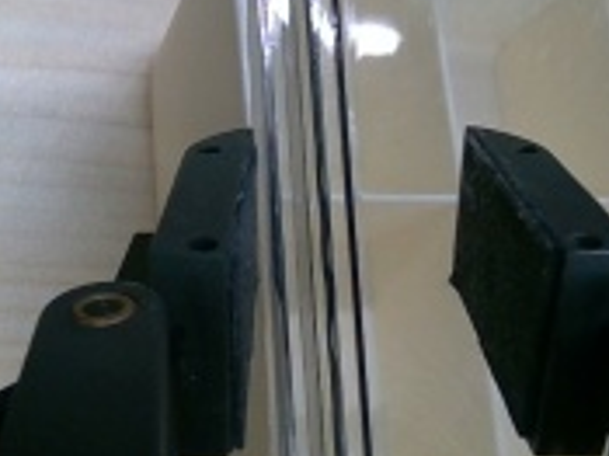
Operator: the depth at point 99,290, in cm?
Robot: 7.5
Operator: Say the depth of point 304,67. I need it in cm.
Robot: 9.8
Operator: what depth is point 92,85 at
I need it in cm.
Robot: 18.7
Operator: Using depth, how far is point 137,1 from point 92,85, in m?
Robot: 0.028
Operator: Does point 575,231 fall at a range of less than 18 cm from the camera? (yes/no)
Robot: Yes.
